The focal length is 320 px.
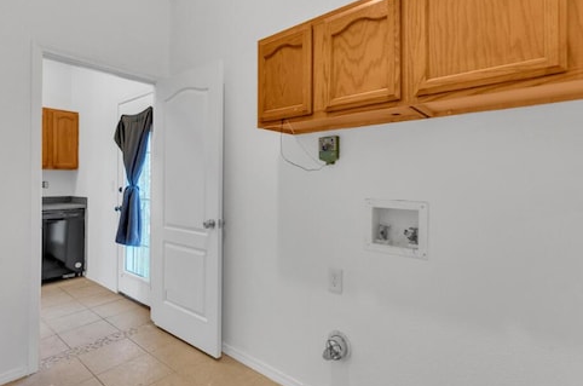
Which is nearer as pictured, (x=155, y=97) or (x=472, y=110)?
(x=472, y=110)

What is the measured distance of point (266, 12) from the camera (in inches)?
80.4

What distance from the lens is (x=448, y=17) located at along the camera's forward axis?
108 cm

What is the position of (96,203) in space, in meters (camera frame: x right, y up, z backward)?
(-2.37, -0.13, -3.86)

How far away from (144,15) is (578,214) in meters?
3.06

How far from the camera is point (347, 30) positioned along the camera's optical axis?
54.3 inches

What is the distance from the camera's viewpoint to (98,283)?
377cm

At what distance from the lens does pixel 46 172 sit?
4141 millimetres

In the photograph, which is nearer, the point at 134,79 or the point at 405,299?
the point at 405,299

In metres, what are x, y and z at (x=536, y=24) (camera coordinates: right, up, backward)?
(0.71, 0.49, -0.94)

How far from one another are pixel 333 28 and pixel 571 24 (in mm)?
828

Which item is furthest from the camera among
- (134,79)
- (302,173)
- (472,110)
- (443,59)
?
(134,79)

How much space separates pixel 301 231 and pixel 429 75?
110cm

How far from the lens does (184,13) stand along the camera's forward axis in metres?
2.60

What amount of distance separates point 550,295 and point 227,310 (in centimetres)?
187

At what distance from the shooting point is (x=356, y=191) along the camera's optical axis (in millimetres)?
1691

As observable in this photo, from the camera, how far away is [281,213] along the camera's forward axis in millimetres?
2013

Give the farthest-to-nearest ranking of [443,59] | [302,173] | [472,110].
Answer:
1. [302,173]
2. [472,110]
3. [443,59]

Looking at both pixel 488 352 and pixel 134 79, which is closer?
pixel 488 352

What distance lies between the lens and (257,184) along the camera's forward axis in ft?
7.00

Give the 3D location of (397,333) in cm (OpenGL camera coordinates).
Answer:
(50, -67, -157)

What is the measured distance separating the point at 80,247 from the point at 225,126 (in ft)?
9.64

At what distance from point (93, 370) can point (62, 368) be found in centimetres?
23
